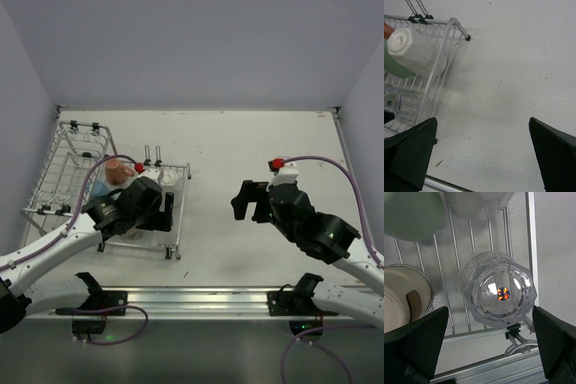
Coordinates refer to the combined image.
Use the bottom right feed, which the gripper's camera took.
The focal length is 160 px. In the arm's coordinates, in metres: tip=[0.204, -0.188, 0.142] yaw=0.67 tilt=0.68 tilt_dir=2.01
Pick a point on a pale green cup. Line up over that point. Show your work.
Pale green cup: at (400, 212)
Spot straight below the gripper: (488, 317)
Gap right in the image ≈ -0.066 m
Gap up in the image ≈ 0.087 m
Image right, in the arm's axes = (cos(yaw), sin(yaw)) = (cos(0.67), sin(0.67)) = (0.784, 0.621)
Image up, in the arm's axes = (-sin(yaw), cos(yaw)) = (-0.621, 0.784)
Move = gap right · image right + gap up · image up = -0.066 · (0.784, 0.621) + 0.087 · (-0.621, 0.784) = (-0.106, 0.027) m
Target = tip + move = (0.204, -0.188) + (-0.106, 0.027) = (0.098, -0.161) m
Distance to move = √((-0.106)² + 0.027²) = 0.109 m
Lined up before moving (within 0.02 m)? 0.109 ≥ 0.02, so no
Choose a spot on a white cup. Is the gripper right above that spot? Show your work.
White cup: at (474, 200)
Spot straight below the gripper: (488, 317)
Gap right in the image ≈ -0.010 m
Gap up in the image ≈ 0.103 m
Image right, in the arm's axes = (cos(yaw), sin(yaw)) = (cos(0.67), sin(0.67)) = (0.784, 0.621)
Image up, in the arm's axes = (-sin(yaw), cos(yaw)) = (-0.621, 0.784)
Move = gap right · image right + gap up · image up = -0.010 · (0.784, 0.621) + 0.103 · (-0.621, 0.784) = (-0.072, 0.075) m
Target = tip + move = (0.204, -0.188) + (-0.072, 0.075) = (0.132, -0.113) m
Distance to move = √((-0.072)² + 0.075²) = 0.104 m
Lined up (within 0.02 m)? 0.104 ≥ 0.02, so no
